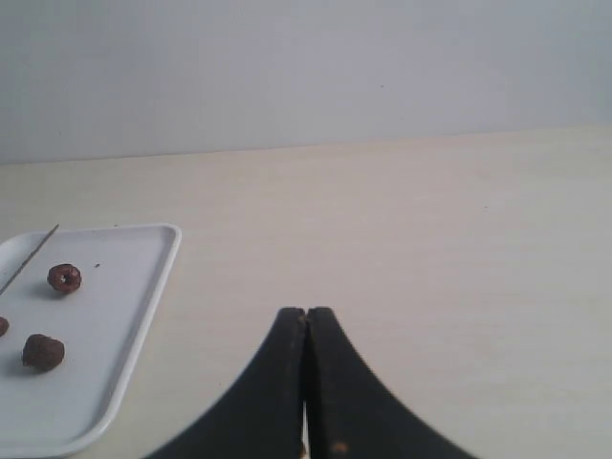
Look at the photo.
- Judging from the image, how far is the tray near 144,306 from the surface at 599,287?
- The distance is about 15.2 inches.
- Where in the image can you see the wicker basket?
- I don't see the wicker basket anywhere in the frame.
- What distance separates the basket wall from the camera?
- I can't spot any basket wall.
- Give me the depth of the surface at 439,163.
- The surface at 439,163 sits about 24.1 inches away.
